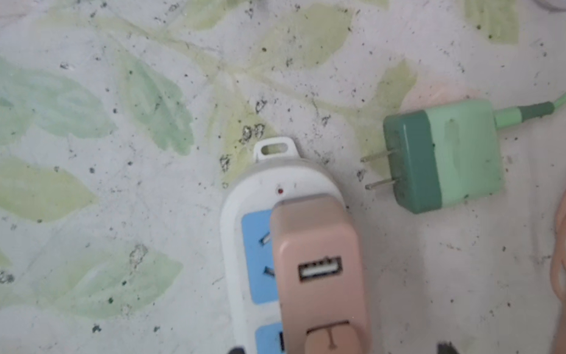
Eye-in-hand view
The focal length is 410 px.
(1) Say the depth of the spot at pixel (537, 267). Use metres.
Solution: 0.204 metres
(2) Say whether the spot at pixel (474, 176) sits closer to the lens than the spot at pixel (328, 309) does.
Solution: No
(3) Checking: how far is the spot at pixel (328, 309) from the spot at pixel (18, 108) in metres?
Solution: 0.148 metres
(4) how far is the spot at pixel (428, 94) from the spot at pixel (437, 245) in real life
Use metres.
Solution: 0.070 metres
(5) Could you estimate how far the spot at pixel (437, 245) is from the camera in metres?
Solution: 0.199 metres
